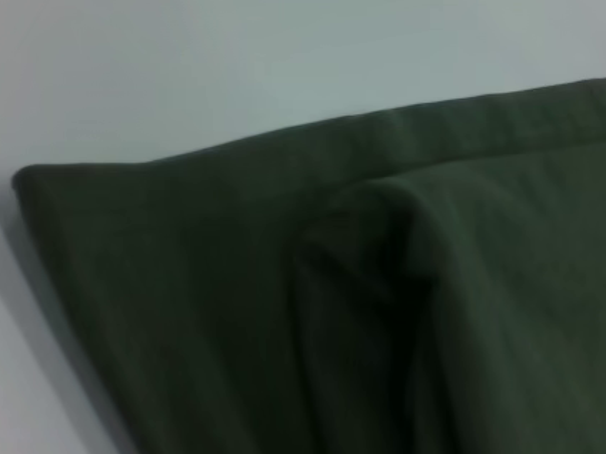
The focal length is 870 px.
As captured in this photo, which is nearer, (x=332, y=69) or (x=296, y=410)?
(x=296, y=410)

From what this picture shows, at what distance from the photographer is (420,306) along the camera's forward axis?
229 mm

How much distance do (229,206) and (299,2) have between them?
4.13 inches

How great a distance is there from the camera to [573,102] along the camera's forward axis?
367 mm

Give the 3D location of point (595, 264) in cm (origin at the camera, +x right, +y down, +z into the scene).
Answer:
(9.6, 1.3, 29.7)

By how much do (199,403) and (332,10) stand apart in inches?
6.67

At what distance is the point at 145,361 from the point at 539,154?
0.578ft

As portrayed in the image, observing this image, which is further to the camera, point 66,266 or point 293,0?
point 293,0

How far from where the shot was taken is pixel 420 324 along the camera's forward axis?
227 mm

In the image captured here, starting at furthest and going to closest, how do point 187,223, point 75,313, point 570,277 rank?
point 570,277 → point 187,223 → point 75,313

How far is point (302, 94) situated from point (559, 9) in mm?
175

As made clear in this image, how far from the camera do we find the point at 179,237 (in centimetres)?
22.4

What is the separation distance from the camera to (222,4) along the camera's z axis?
0.942 feet

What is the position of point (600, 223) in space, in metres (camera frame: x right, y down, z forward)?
(0.102, -0.001, 0.311)

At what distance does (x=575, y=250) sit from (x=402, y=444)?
0.11m

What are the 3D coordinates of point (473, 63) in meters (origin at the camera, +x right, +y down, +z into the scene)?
(0.066, -0.064, 0.346)

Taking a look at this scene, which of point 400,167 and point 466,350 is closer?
point 466,350

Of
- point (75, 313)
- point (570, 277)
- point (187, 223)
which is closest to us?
point (75, 313)

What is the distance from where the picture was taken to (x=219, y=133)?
0.26m

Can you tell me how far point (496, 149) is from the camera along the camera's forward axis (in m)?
0.32

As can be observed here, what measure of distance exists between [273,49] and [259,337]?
0.362 ft

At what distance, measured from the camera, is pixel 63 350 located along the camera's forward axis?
194 millimetres

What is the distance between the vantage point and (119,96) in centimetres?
24.3
